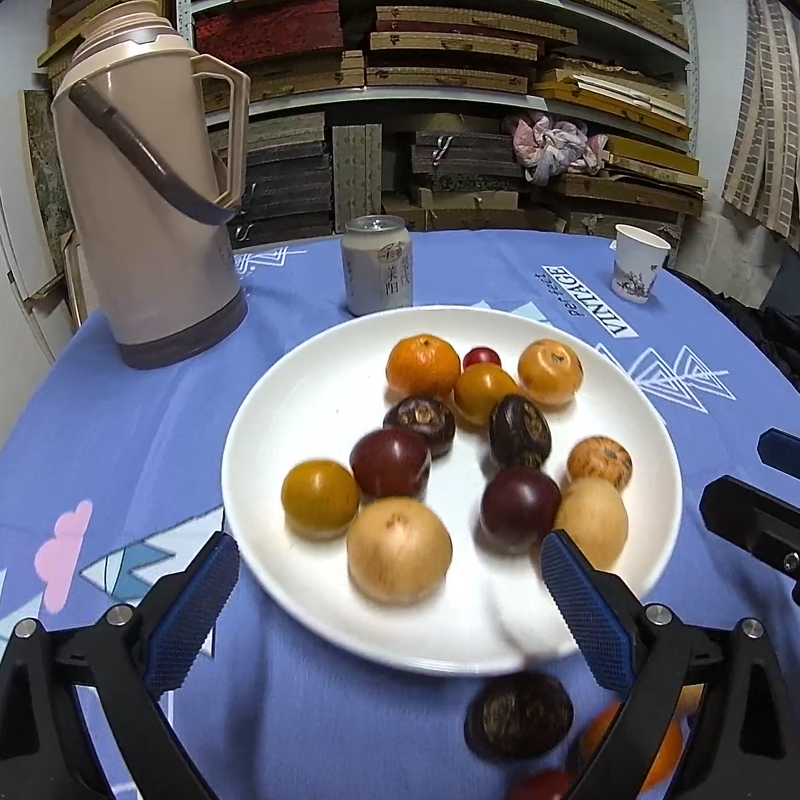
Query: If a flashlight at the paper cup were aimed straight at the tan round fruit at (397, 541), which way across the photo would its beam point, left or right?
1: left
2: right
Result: 1
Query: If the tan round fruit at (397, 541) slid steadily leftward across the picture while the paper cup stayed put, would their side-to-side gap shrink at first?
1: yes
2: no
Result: 2
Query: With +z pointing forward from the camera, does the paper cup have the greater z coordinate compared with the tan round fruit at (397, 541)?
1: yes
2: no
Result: 1
